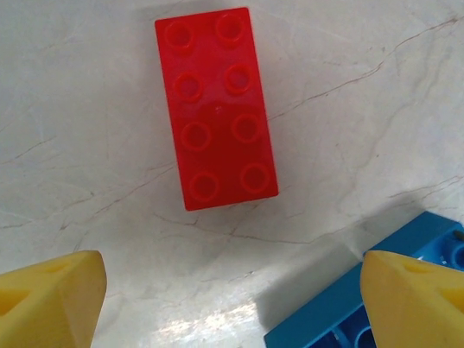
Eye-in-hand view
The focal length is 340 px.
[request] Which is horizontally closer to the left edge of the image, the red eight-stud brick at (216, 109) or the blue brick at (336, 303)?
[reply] the red eight-stud brick
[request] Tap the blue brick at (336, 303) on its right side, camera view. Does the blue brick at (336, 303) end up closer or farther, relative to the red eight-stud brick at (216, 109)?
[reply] closer
